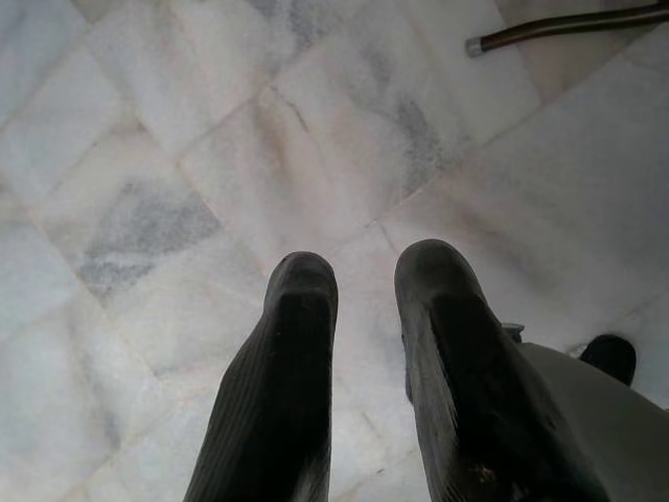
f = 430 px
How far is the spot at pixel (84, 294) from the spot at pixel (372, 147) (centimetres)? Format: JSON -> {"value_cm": 55.0}
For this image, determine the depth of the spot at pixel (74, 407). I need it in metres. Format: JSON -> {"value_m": 0.747}
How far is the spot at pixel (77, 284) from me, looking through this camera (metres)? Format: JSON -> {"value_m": 0.742}
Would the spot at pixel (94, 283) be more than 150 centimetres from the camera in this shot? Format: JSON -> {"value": false}
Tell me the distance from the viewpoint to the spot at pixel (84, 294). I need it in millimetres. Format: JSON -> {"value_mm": 741}
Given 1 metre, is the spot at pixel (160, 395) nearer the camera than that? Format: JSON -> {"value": true}
